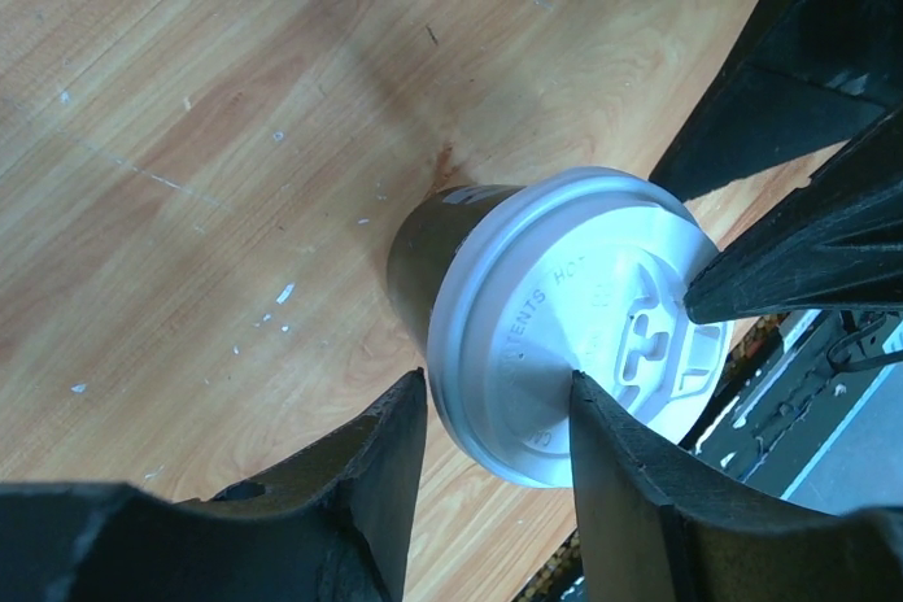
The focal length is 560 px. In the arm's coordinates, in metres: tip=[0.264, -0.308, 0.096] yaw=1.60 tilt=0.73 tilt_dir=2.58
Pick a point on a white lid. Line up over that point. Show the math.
White lid: at (577, 262)
Going straight down, the gripper lands at: (496, 382)
Error right in the image ~ 0.012 m
Error up in the image ~ 0.035 m
Image right, in the arm's axes = (cos(yaw), sin(yaw)) = (cos(1.60), sin(1.60)) = (-0.029, 1.000)
Image up, in the arm's axes = (-sin(yaw), cos(yaw)) = (-1.000, -0.029)
Move = error right * image right + error up * image up = 0.012 * (-0.029, 1.000) + 0.035 * (-1.000, -0.029) = (-0.035, 0.011) m
Goal = tip + move = (0.264, -0.308) + (-0.035, 0.011) = (0.229, -0.297) m
Distance to move = sqrt((-0.035)**2 + 0.011**2) = 0.037 m
Lined up to begin with (within 0.02 m)? 0.037 >= 0.02, so no
